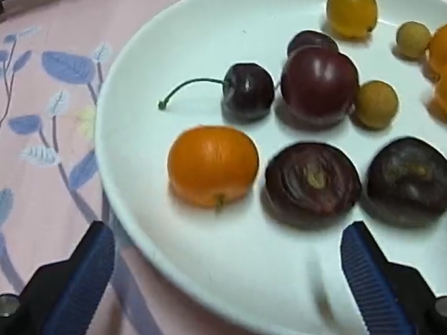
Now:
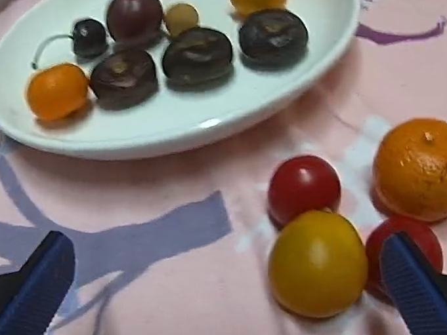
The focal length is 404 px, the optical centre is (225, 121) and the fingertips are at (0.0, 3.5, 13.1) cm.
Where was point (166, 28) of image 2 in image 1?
[355, 109]
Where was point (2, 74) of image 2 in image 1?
[122, 105]
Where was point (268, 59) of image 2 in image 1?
out of view
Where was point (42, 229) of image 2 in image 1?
out of view
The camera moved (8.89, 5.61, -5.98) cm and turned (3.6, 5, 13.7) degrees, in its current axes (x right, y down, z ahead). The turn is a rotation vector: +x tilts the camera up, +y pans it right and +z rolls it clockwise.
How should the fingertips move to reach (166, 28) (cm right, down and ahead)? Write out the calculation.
In image 1: (355, 109)
Lens distortion: small
With the camera's turn undone = (355, 109) rotated by (-3.6, -5, -13.7) degrees = (314, 109)
Shift in x = 314 − 166 = 148 px
Pixels from centre = 314 − 225 = 89 px
Depth = (focal length × move right − pixels from centre × move ahead) / shift = (404 × 8.89 − 89 × (-5.98)) / 148 = (3591.56 − (-532.22)) / 148 = 4123.78 / 148 = 27.9 cm
Right of the camera ≈ -4.2 cm
Down from the camera ≈ -6.6 cm
Offset = (right, down, depth) − fingertips = (-4.2, -6.6, 27.9) − (0.0, 3.5, 13.1) = (-4.2, -10.1, 14.8) cm
Would the fingertips close on that exact spot? no
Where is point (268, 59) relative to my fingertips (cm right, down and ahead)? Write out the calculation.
In image 1: out of view, so can't triangulate
Depth ≈ 22.5 cm
Right of the camera = (x − centre x) × depth / focal length = (268 − 225) × 22.5 / 404 = 2.4 cm
Down from the camera = (y − centre y) × depth / focal length = (59 − 121) × 22.5 / 404 = -3.5 cm
Offset = (right, down, depth) − fingertips = (2.4, -3.5, 22.5) − (0.0, 3.5, 13.1) = (2.4, -7.0, 9.4) cm
Would the fingertips close on that exact spot? no
